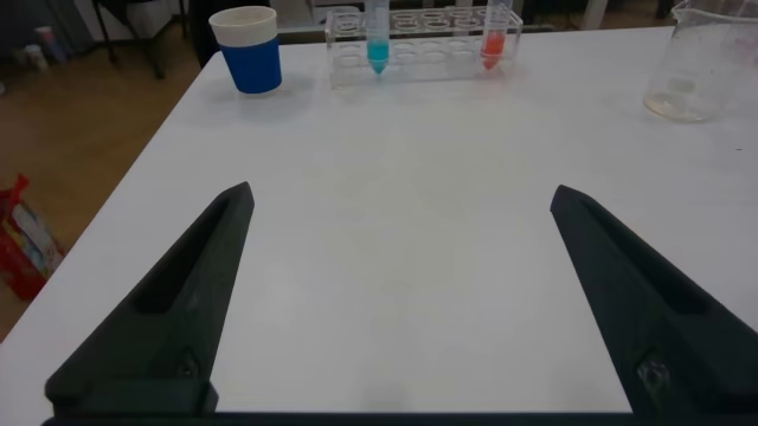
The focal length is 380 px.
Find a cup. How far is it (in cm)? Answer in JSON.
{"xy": [258, 65], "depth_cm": 45.7}
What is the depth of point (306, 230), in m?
0.32
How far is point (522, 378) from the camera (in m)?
0.22
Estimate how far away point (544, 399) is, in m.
0.21
